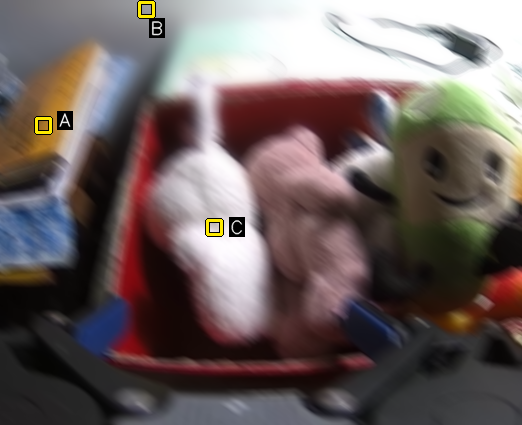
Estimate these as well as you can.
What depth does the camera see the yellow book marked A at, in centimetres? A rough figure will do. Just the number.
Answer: 38
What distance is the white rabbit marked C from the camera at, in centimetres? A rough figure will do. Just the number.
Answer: 20
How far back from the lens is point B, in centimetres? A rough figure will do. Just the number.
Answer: 53
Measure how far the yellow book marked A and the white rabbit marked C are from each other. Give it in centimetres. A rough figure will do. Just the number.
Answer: 34
